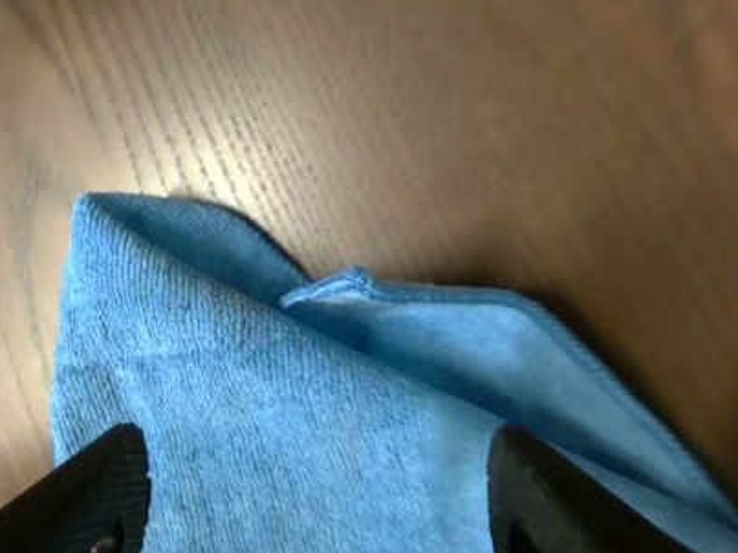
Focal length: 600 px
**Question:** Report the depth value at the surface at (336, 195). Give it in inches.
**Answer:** 7.8 inches

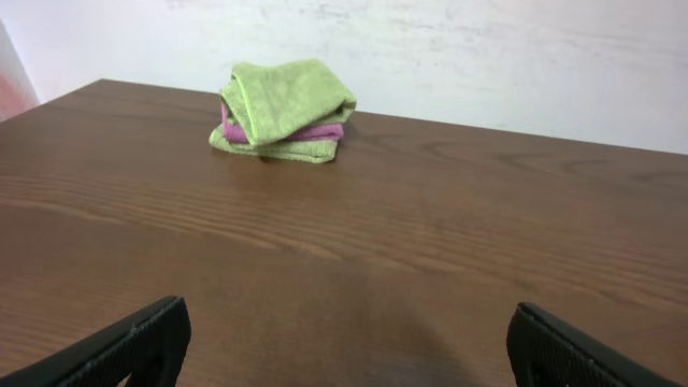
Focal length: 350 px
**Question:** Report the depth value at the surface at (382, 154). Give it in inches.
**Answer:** 19.8 inches

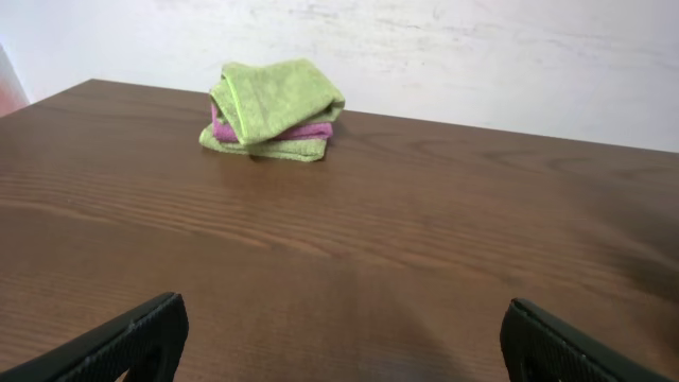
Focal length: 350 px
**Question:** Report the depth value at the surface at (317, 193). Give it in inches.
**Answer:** 16.3 inches

